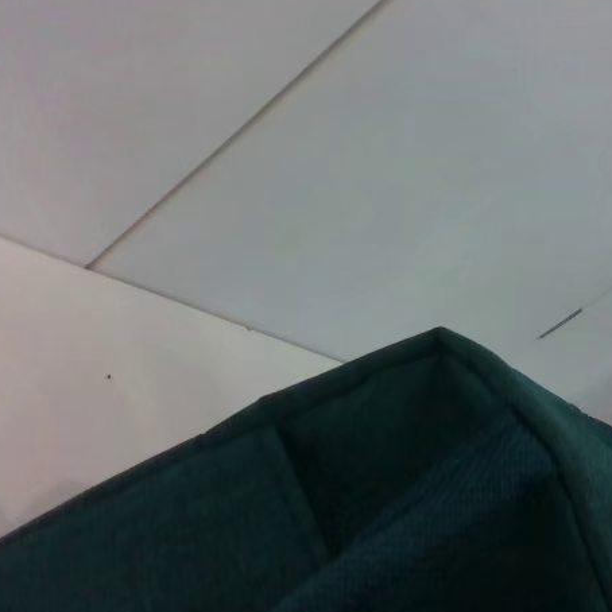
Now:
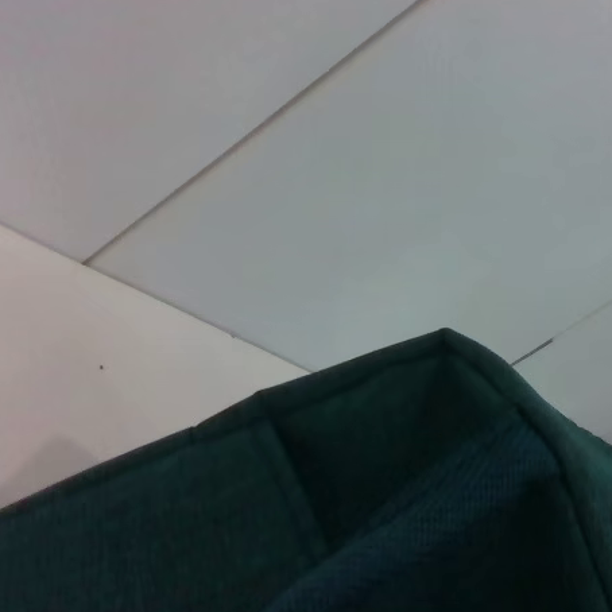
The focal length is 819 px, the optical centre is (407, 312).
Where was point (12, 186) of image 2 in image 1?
[3, 196]
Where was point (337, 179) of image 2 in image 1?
[342, 167]
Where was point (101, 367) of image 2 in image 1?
[108, 376]
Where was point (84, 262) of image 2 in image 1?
[87, 266]
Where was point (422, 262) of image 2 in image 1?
[438, 244]
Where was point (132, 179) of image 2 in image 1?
[127, 181]
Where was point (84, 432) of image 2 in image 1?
[91, 448]
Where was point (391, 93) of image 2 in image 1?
[393, 75]
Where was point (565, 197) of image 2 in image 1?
[586, 169]
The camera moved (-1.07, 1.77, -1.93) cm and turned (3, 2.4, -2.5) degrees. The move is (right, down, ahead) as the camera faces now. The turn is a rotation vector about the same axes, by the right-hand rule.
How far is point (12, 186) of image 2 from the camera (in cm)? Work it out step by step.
Same point in image 1: (3, 196)
Lens distortion: small
Corrected for the turn = (3, 196) rotated by (-3, -2.4, 2.5) degrees = (-33, 219)
Disparity in x = -33 - 12 = -45 px
Pixels from centre = -33 - 407 = -440 px
Depth = (focal length × move right - pixels from centre × move ahead) / disparity = (819 × (-1.07) - (-440) × (-1.93)) / (-45) = (-876.33 - 849.2) / (-45) = -1725.53 / (-45) = 38.3 cm
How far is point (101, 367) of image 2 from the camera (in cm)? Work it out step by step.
Same point in image 1: (108, 376)
Lens distortion: small
Corrected for the turn = (108, 376) rotated by (-3, -2.4, 2.5) degrees = (63, 407)
Disparity in y = 407 - 367 = 40 px
Pixels from centre = 407 - 312 = 95 px
Depth = (focal length × move down - pixels from centre × move ahead) / disparity = (819 × 1.77 - 95 × (-1.93)) / 40 = (1449.63 - (-183.35)) / 40 = 1632.98 / 40 = 40.8 cm
